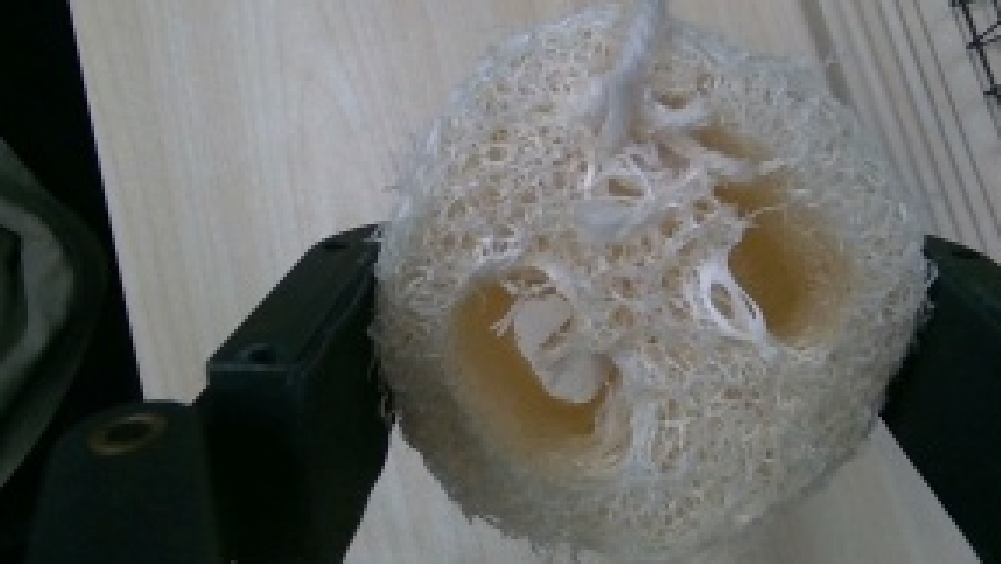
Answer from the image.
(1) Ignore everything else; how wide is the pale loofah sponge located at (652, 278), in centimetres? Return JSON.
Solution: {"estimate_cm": 5.1}
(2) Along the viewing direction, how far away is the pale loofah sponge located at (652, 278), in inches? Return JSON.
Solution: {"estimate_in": 2.7}
